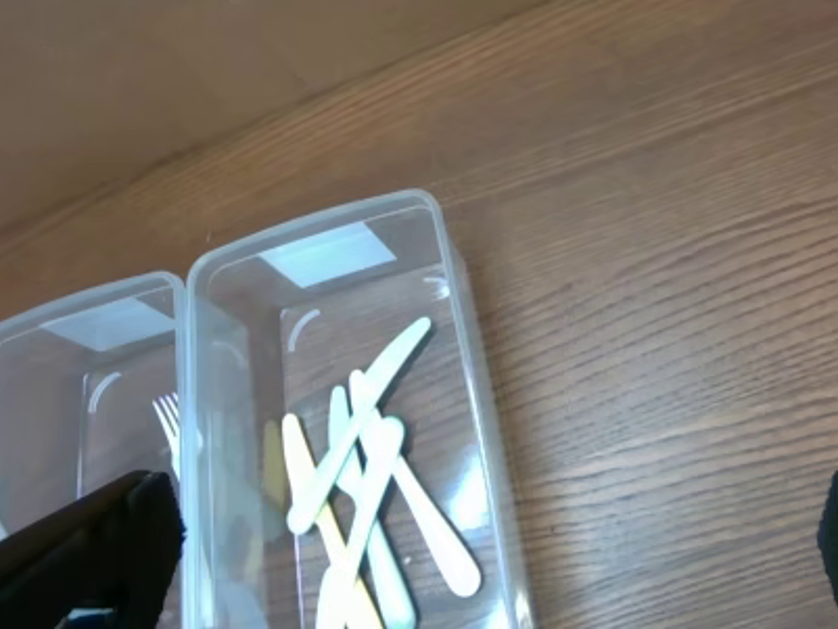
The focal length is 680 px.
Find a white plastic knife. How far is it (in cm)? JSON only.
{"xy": [398, 354], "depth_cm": 49.7}
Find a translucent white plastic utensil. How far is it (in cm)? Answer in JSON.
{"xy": [458, 567], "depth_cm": 43.5}
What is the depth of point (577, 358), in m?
0.472
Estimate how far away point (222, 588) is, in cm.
41.4
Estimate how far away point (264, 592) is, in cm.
47.2
